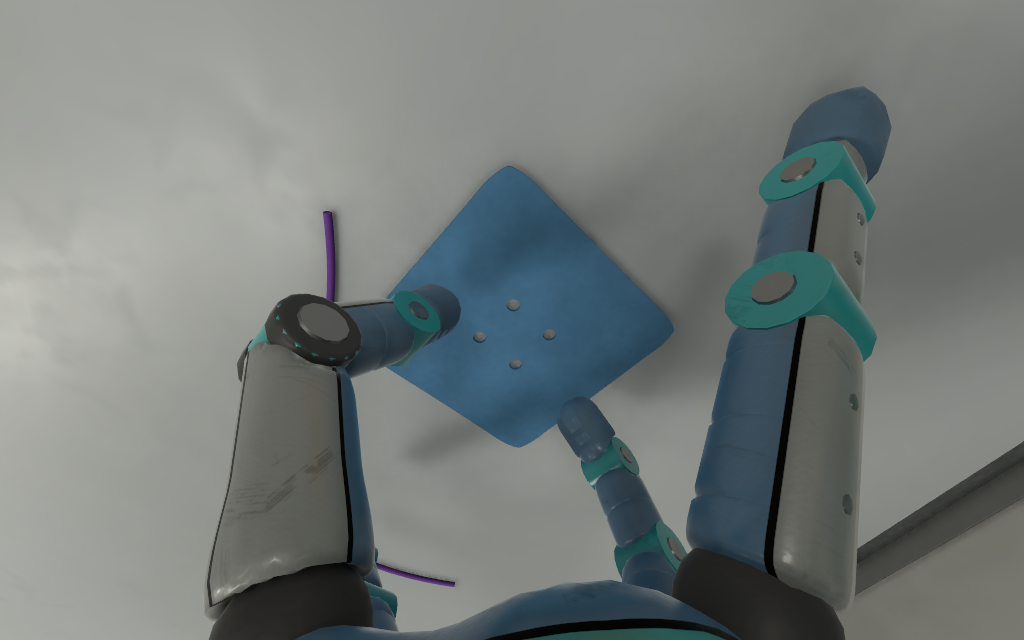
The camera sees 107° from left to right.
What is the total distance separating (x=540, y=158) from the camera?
11.5 centimetres

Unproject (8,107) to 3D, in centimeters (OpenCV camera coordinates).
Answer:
(-14.0, -5.9, 10.6)

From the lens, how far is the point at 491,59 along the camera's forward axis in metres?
0.10

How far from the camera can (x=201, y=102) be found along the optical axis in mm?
106

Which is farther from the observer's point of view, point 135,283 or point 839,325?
point 135,283

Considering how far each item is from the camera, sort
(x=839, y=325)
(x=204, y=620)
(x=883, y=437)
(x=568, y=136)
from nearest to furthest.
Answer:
(x=839, y=325) → (x=568, y=136) → (x=883, y=437) → (x=204, y=620)

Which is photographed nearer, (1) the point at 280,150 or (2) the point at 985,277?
(1) the point at 280,150

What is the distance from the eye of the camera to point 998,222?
0.416ft

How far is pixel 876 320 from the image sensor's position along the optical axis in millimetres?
145

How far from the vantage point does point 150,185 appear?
0.12 meters

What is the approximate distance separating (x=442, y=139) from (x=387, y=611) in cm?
12.8

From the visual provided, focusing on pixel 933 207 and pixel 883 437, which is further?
pixel 883 437

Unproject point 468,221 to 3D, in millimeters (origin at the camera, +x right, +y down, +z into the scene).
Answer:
(-14, -31, 122)

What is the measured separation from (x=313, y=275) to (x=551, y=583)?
0.743ft

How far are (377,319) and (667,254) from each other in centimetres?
9.9

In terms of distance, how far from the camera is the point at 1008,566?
50.03 inches

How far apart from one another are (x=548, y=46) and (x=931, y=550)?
89.33 inches

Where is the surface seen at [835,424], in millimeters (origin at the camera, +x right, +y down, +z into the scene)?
(37, 12, 44)

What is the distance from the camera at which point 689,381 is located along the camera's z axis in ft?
0.52

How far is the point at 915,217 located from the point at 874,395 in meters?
0.08

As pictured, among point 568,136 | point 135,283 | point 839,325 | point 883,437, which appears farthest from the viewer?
point 883,437

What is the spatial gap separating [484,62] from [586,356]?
102 mm

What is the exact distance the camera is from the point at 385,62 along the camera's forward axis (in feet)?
0.34
